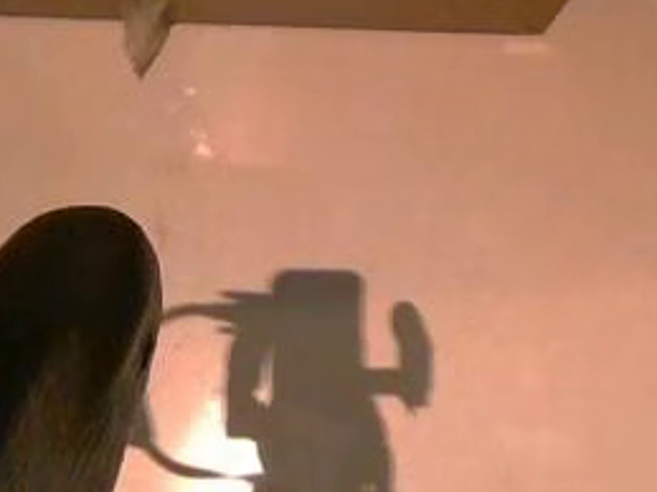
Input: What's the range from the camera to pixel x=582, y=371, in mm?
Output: 665mm
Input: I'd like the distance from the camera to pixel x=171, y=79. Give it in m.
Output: 0.673m
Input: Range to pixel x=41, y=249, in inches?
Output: 3.5in
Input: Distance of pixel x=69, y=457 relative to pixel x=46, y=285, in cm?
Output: 1.4cm
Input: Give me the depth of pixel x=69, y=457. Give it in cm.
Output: 7.8cm
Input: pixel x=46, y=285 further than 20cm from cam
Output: no
